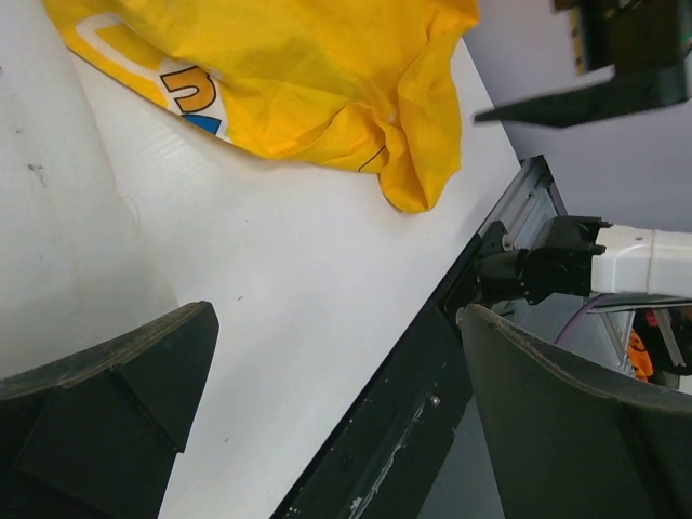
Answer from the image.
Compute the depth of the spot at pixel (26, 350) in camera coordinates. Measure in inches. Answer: 5.5 in
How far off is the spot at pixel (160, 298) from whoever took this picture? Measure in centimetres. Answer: 22.0 cm
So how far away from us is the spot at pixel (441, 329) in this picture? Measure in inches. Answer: 19.2 in
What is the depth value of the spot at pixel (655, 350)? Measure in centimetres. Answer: 126.0 cm
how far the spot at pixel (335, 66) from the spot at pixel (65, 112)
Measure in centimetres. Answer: 29.2 cm
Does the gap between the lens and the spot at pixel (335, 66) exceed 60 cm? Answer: no
